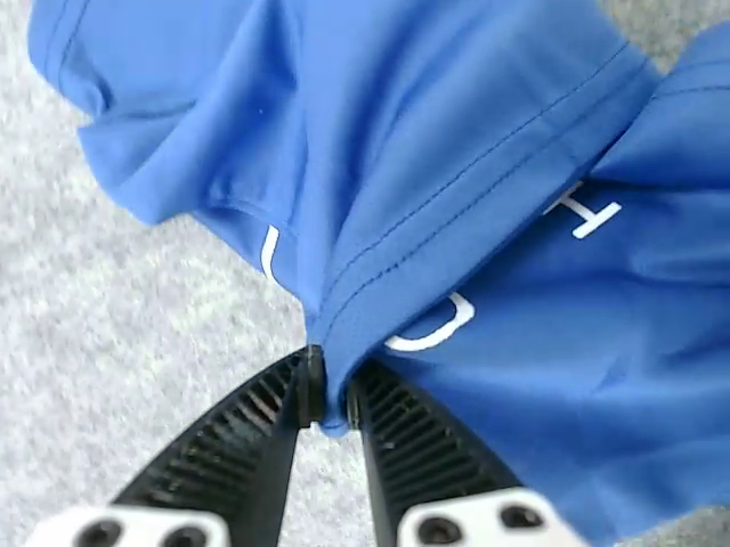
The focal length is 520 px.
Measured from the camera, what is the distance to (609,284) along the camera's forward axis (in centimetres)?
14.6

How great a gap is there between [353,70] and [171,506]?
4.41 inches

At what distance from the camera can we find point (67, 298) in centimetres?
21.0

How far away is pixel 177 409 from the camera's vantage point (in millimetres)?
210

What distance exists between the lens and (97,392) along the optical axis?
0.22 meters

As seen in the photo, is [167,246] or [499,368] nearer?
[499,368]

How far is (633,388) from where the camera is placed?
0.472 ft

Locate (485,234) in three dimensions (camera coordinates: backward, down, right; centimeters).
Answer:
(-13.2, -0.8, 3.3)

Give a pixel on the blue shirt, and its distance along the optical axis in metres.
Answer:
(456, 171), 0.134 metres

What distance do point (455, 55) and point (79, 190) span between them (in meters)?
0.15

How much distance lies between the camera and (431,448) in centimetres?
9.3

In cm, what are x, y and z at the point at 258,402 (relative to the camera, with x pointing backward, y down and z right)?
(-10.7, 2.8, -1.9)

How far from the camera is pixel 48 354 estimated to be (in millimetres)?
217

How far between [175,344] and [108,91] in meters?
0.09

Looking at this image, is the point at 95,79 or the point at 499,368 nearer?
the point at 499,368

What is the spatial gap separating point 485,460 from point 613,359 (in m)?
0.07

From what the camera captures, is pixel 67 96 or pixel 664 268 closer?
pixel 664 268

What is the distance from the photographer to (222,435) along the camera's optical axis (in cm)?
9.6
